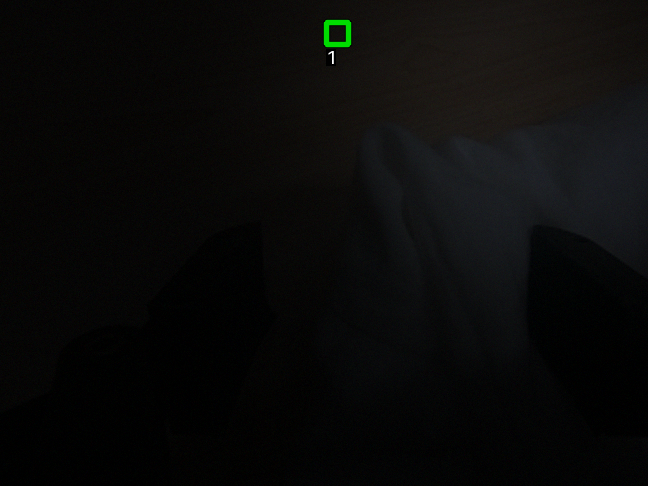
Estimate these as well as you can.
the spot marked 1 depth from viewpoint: 0.145 m
